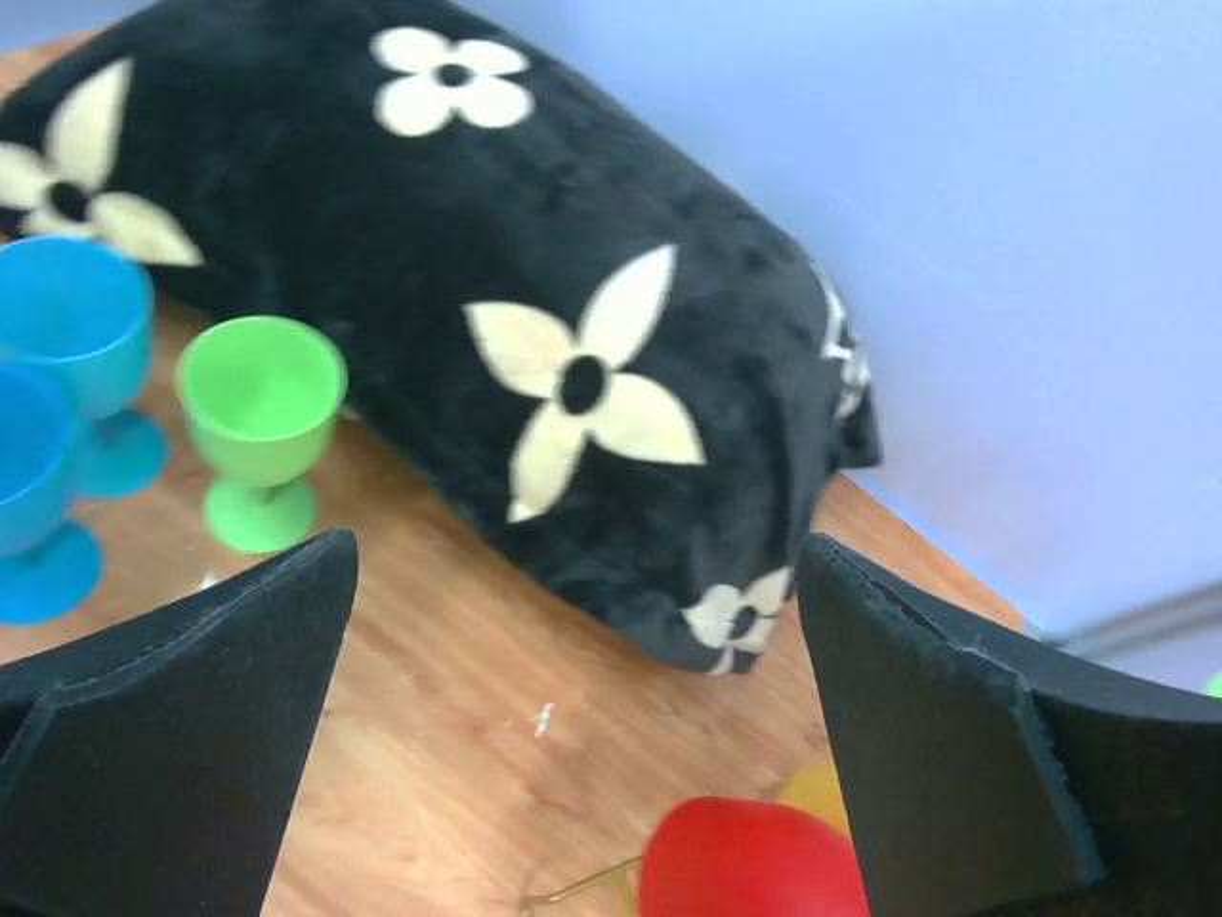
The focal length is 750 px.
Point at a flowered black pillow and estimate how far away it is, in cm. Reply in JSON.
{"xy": [608, 358], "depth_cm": 44.4}
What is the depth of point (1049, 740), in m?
0.066
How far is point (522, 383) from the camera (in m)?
0.449
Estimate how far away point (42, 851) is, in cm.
6.8
